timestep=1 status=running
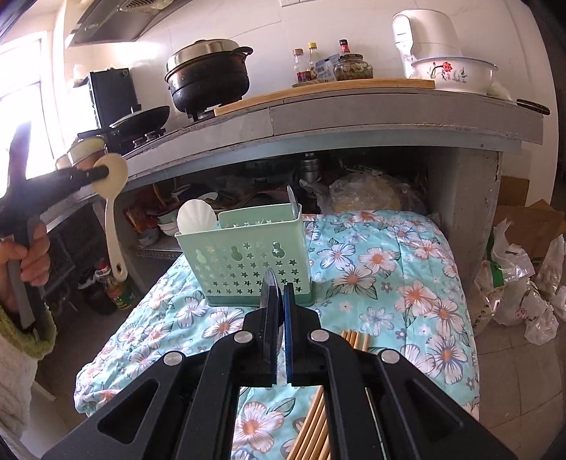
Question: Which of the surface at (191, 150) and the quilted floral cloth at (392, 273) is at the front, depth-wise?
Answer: The quilted floral cloth at (392, 273)

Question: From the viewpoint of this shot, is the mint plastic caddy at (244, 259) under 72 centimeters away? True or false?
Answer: True

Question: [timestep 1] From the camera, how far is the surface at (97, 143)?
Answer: About 77.1 centimeters

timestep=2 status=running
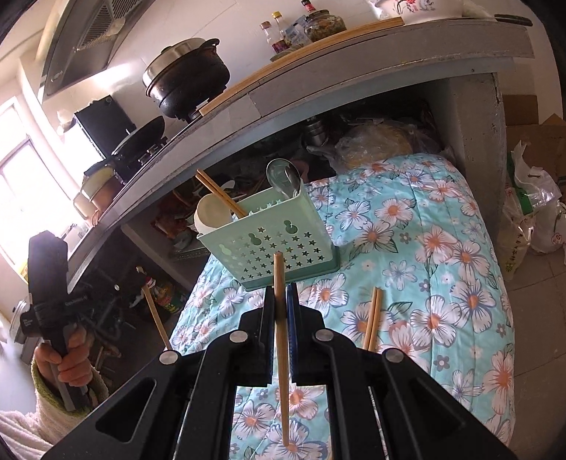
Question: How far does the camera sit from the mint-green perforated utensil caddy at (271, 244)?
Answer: About 33.3 centimeters

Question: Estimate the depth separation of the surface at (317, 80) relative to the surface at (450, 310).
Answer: About 13.1 centimeters

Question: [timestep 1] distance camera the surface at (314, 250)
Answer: About 43.5 centimeters

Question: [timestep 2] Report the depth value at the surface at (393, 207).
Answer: About 35.1 centimeters

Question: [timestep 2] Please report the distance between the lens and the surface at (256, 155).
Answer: About 93.7 centimeters

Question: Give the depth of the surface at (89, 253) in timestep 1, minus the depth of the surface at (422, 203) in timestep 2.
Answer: 86.6 centimeters

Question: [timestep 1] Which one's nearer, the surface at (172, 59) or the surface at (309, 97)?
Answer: The surface at (309, 97)

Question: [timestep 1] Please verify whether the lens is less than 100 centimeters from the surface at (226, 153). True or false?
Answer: True

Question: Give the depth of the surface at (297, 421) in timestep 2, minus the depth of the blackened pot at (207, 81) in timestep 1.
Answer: -35.0 centimeters

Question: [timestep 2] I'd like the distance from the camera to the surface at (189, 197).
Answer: About 128.2 centimeters

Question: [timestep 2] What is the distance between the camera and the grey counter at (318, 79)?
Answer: About 31.9 centimeters

